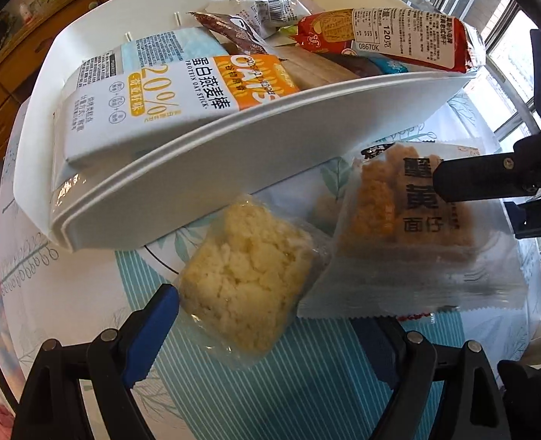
* **the desk near 82,283 depth:** 12.9 centimetres
* **range the desk near 82,283 to the spot at pixel 236,323:** 12.6 centimetres
* **distance from the spot at pixel 297,402 to the spot at pixel 272,352:** 4.2 centimetres
* **sensor-to-spot at pixel 298,394 distance:** 12.1 centimetres
* **foreground pick, the spot at pixel 303,218 vs the spot at pixel 275,255:** the spot at pixel 275,255
* **sensor-to-spot at pixel 367,320 distance:** 8.7 centimetres
